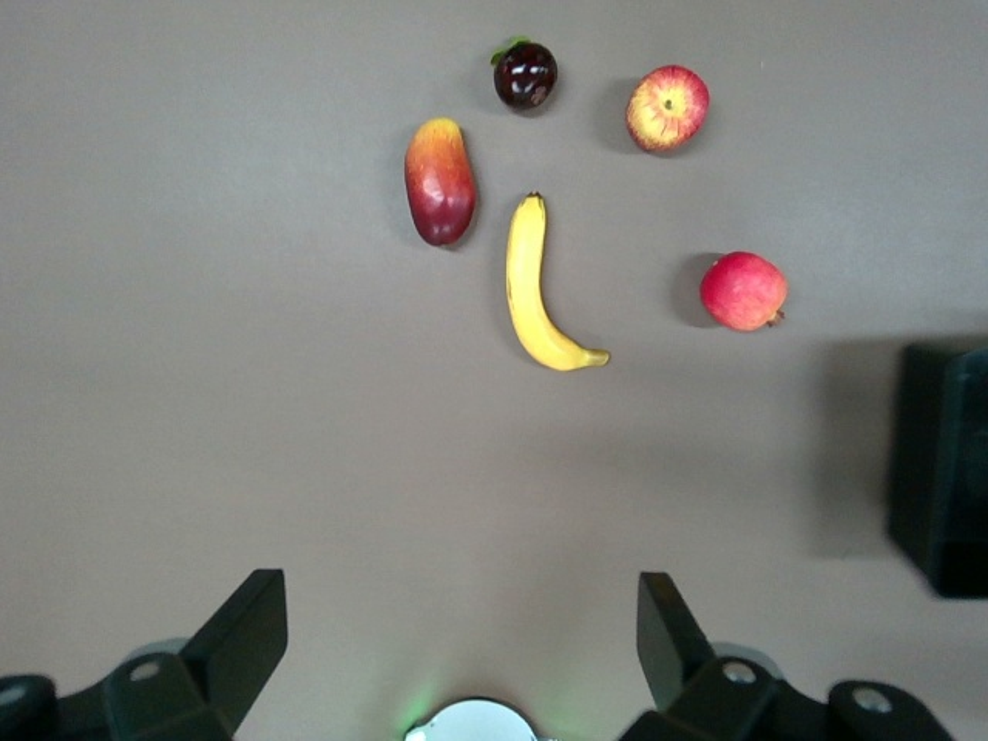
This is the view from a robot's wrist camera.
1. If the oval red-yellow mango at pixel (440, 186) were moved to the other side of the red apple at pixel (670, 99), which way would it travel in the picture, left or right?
right
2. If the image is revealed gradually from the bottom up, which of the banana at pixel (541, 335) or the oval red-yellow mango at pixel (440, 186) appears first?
the banana
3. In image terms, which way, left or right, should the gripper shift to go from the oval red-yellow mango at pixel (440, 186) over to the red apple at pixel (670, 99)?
right
